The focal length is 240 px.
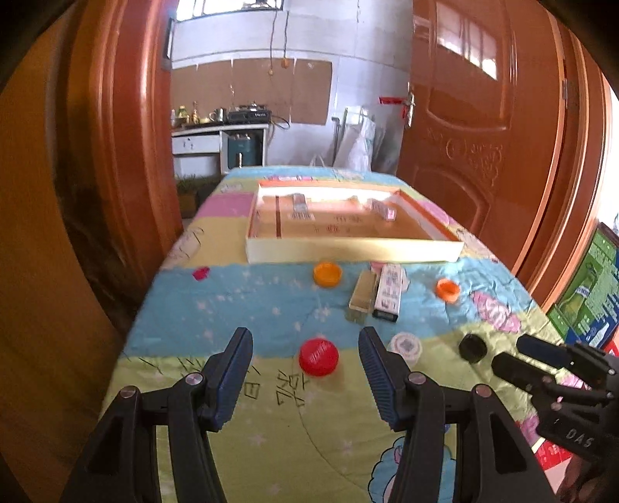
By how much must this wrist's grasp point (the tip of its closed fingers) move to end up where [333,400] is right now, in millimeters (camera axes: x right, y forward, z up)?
(19, 19, -57)

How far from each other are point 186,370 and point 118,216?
0.166m

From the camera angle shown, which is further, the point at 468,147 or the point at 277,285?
the point at 468,147

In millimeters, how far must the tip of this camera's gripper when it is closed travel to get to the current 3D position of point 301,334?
68

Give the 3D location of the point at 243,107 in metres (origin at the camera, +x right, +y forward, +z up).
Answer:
(-0.479, 1.417, 1.211)

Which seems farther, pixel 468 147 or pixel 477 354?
pixel 468 147

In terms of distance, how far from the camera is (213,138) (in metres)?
1.420

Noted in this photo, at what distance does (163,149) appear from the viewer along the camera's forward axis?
0.231 m

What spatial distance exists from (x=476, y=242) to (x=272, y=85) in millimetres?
2112

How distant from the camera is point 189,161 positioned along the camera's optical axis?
5.680 feet

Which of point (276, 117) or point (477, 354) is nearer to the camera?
point (477, 354)

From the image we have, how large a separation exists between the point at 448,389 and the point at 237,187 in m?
0.529

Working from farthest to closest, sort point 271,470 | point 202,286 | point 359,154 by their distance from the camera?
point 359,154 → point 202,286 → point 271,470

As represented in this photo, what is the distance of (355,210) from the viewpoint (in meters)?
0.407

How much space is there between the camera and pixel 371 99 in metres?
1.765

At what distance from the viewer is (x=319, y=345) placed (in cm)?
17.4

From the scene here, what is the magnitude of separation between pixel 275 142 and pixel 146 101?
6.495 ft

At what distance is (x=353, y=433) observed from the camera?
129 mm

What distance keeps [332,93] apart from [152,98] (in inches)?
84.15

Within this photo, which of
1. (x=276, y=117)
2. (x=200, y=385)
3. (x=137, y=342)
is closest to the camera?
(x=200, y=385)

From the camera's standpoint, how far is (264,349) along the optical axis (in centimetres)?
17.9

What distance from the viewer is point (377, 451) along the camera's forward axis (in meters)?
0.118

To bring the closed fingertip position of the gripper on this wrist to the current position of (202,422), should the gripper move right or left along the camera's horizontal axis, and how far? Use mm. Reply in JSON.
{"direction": "left", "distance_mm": 33}

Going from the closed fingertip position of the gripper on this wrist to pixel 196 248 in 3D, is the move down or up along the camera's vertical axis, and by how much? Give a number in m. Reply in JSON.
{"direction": "up", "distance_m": 0.063}

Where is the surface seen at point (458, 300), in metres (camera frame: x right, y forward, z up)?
(0.178, 0.238, -0.036)

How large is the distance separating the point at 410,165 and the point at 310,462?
1.202 m

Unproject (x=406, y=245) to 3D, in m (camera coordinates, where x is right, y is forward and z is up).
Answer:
(0.124, 0.278, 0.031)
